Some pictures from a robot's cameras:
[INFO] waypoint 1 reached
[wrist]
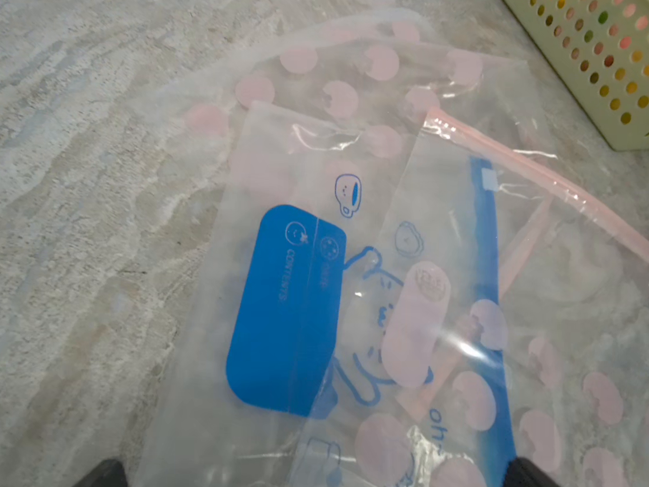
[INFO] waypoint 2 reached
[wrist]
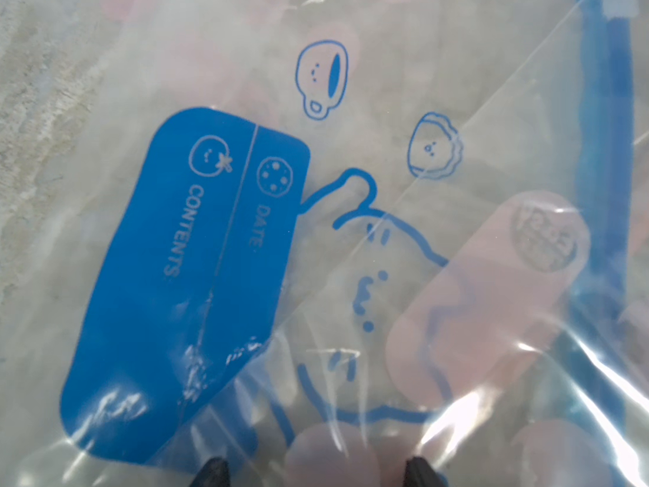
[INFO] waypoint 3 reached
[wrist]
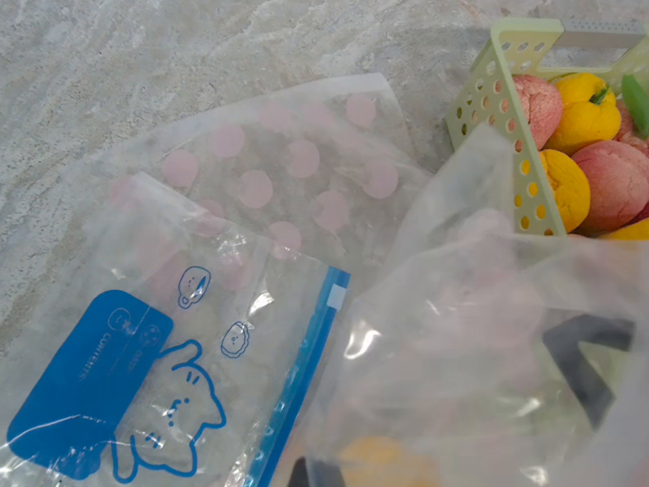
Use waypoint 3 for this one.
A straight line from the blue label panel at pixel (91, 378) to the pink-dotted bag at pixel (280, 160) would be 7.0 in long.
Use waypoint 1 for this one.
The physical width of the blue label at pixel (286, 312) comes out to 1.8 in.
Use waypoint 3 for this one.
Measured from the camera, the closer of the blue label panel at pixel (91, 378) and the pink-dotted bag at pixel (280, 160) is the blue label panel.
